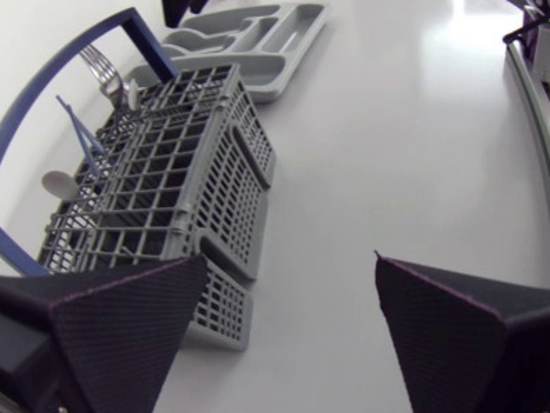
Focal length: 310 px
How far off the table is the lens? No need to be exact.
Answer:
24 centimetres
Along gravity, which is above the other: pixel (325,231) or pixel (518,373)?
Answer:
Pixel (518,373)
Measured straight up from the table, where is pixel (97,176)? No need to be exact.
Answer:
12 centimetres
